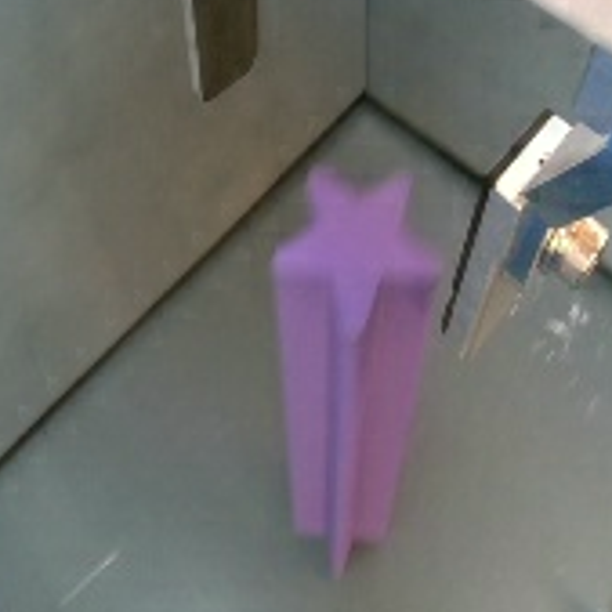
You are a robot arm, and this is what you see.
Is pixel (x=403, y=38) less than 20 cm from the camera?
No.

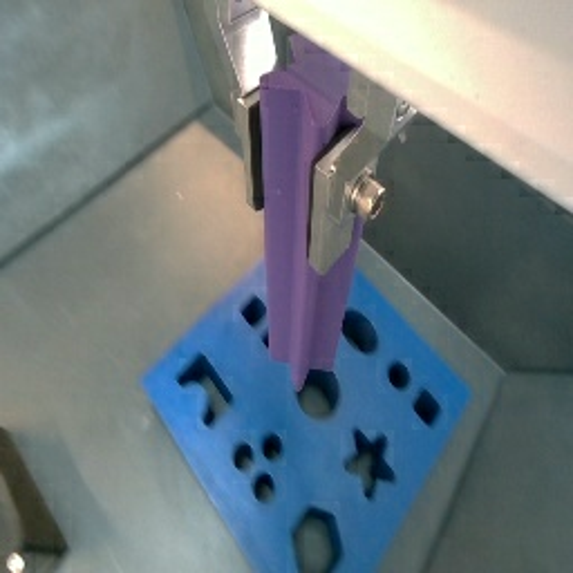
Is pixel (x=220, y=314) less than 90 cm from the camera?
Yes.

